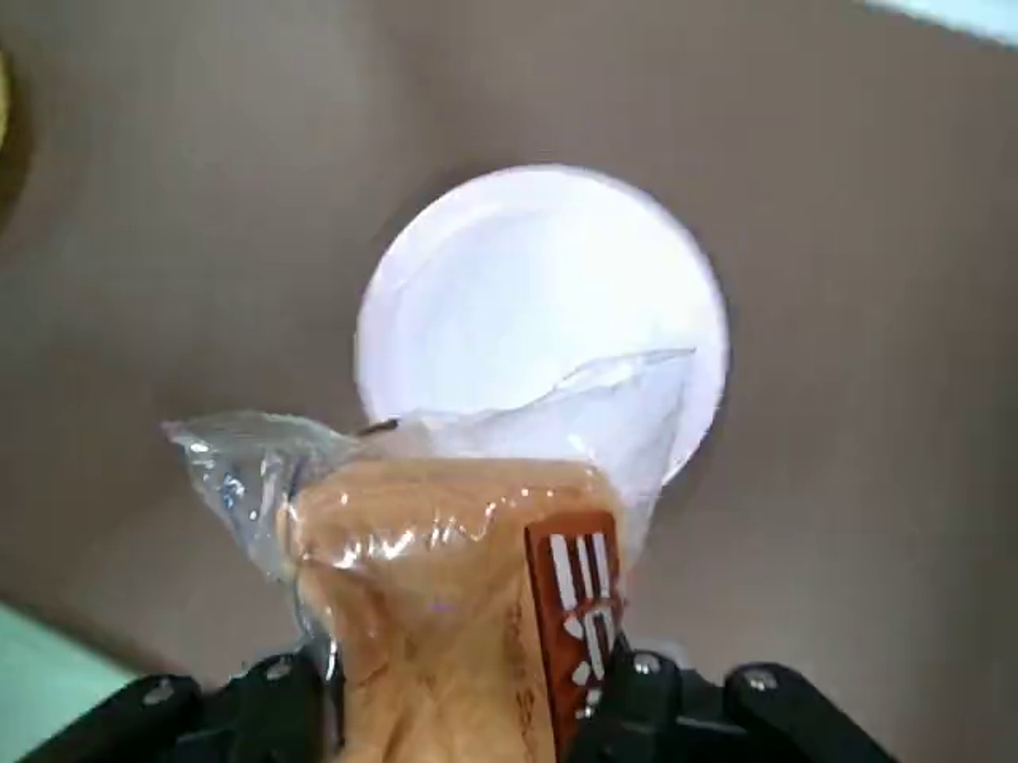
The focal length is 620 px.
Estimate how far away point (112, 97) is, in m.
0.34
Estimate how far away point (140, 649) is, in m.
0.32
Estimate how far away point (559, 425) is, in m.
0.29
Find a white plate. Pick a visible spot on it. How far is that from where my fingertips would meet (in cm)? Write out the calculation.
Where the fingertips would meet: pixel (477, 600), depth ≈ 15.6 cm
White plate: pixel (546, 269), depth ≈ 32.6 cm
Ahead = object depth − fingertip depth = 32.6 − 15.6 = 17.0 cm
Right of the fingertips ≈ 2.7 cm
Down from the fingertips ≈ -11.5 cm
Distance = √(ahead² + right² + down²) = √(17.0² + 2.7² + (-11.5)²) = 20.7 cm
